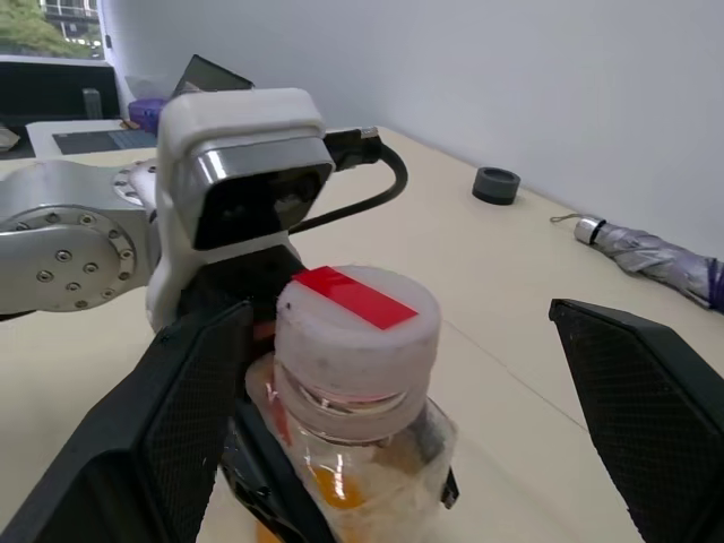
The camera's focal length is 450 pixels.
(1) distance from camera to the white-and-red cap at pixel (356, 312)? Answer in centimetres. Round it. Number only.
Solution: 11
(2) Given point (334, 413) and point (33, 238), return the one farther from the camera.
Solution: point (33, 238)
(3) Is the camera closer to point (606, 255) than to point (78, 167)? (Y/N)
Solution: N
